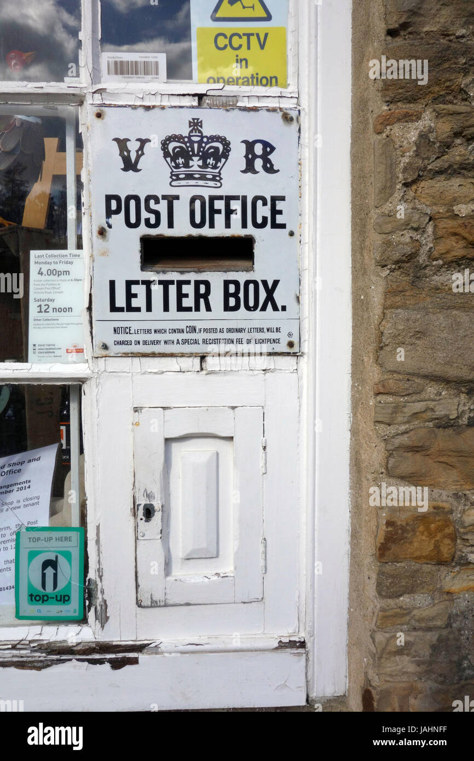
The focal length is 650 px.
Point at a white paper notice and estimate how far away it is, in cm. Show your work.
Location: (56, 306)
Endpoints: (55, 361), (56, 251)
Span in the image = sqrt((56 - 55)^2 + (361 - 251)^2) = 110 px
Real span ≈ 17.7 cm
Distance from the camera = focal length * real span / span in the image = 650 * 17.7 / 110 = 104.6 cm
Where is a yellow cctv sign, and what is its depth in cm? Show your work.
Location: (242, 56)
Endpoints: (198, 53), (285, 59)
Span in the image = sqrt((285 - 198)^2 + (59 - 53)^2) = 87 px
Real span ≈ 13.8 cm
Distance from the camera = focal length * real span / span in the image = 650 * 13.8 / 87 = 103.1 cm
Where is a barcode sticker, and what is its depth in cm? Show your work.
Location: (134, 66)
Endpoints: (102, 65), (165, 68)
Span in the image = sqrt((165 - 102)^2 + (68 - 65)^2) = 63 px
Real span ≈ 10.0 cm
Distance from the camera = focal length * real span / span in the image = 650 * 10.0 / 63 = 103.2 cm
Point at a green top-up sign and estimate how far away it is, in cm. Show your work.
Location: (50, 574)
Endpoints: (50, 528), (50, 620)
Span in the image = 620 - 528 = 92 px
Real span ≈ 14.8 cm
Distance from the camera = focal length * real span / span in the image = 650 * 14.8 / 92 = 104.6 cm
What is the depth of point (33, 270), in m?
1.039
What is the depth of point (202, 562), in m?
1.048
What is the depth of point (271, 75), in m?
1.024
